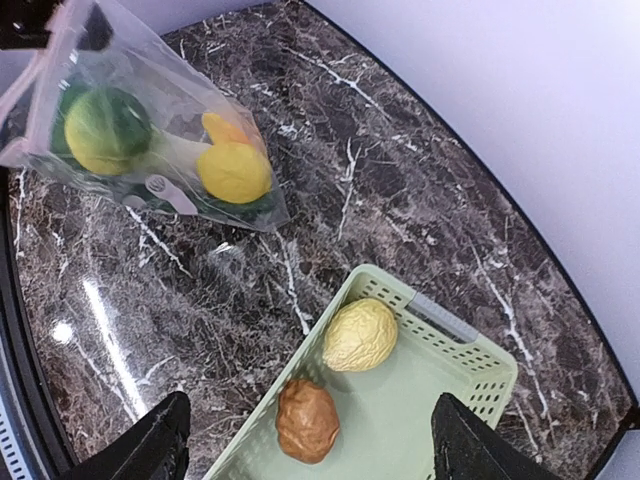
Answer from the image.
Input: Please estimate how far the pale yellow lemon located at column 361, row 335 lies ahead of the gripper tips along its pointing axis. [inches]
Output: Around 7.1 in forward.
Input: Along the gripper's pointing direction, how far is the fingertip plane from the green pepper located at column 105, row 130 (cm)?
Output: 13.4 cm in the pointing direction.
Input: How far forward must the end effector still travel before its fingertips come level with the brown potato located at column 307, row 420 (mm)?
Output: 124 mm more.
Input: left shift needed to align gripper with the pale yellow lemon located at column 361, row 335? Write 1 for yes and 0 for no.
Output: 0
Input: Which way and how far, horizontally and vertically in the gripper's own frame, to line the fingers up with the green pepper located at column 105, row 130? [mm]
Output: Aligning the claw with the green pepper located at column 105, row 130 in the gripper's own frame takes 132 mm left and 71 mm up.
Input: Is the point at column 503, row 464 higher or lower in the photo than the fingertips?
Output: In the photo, the point at column 503, row 464 appears lower than the fingertips.
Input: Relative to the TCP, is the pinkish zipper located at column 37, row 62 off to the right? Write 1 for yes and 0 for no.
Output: 0
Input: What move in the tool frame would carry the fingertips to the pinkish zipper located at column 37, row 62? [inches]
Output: You'd move 6.3 in left, 4.8 in up and 4.2 in forward.
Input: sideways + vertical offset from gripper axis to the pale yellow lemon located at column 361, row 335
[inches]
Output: Move 1.8 in right and 5.0 in down.
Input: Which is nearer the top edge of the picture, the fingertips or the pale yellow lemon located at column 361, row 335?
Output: The pale yellow lemon located at column 361, row 335 is nearer the top of the picture than the fingertips.
